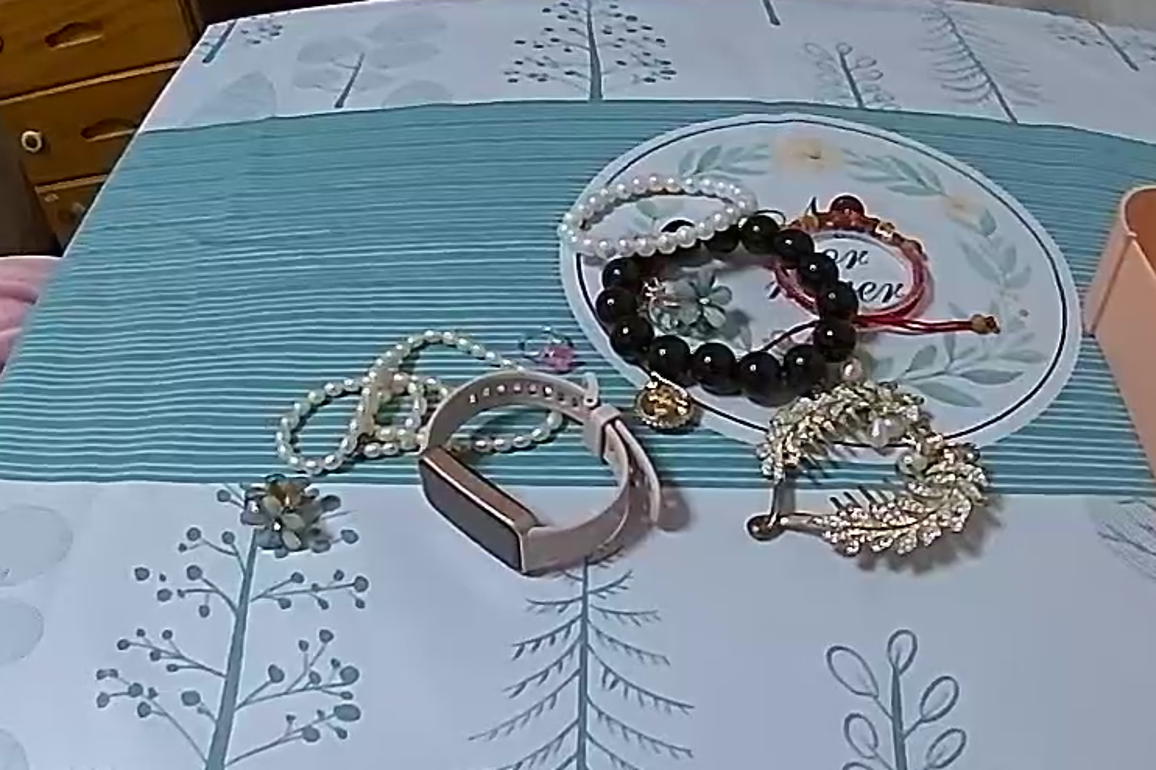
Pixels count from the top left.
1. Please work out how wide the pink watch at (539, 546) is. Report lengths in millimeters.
58 mm
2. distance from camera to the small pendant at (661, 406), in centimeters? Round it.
30 cm
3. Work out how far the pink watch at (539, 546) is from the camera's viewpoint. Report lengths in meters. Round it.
0.26 m
